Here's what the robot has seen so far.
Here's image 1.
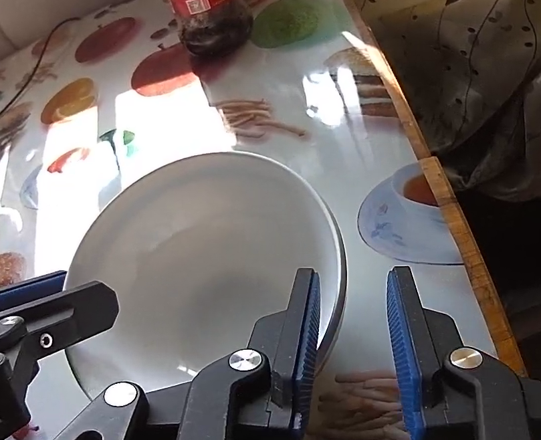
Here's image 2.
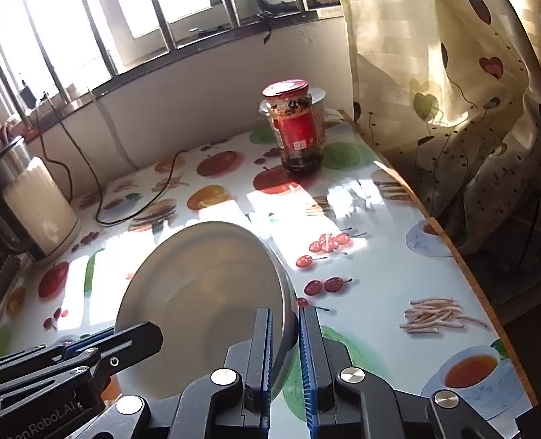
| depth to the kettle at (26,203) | 42.9 cm |
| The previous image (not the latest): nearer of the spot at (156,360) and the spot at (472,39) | the spot at (156,360) |
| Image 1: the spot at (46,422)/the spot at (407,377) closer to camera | the spot at (407,377) |
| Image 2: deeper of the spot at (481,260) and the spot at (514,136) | the spot at (481,260) |
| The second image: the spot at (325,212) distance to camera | 38.3 cm |
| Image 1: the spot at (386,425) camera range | 14.5 cm |
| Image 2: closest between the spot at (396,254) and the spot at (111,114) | the spot at (396,254) |
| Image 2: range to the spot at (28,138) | 56.4 cm |
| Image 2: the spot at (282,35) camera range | 54.6 cm |
